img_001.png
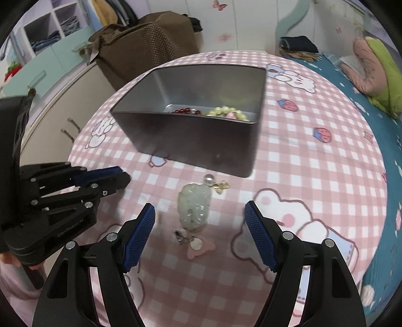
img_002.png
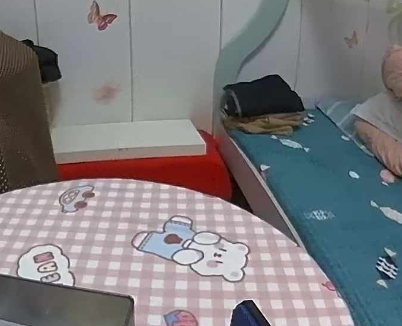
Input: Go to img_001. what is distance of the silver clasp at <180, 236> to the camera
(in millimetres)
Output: Maybe 125 mm.
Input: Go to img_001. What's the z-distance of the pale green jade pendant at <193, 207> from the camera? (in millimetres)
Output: Somewhere near 132 mm.
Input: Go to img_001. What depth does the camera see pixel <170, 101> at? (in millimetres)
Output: 220 mm.
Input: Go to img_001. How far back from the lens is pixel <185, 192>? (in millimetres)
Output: 142 mm.
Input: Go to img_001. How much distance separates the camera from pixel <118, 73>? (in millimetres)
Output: It's 766 mm away.
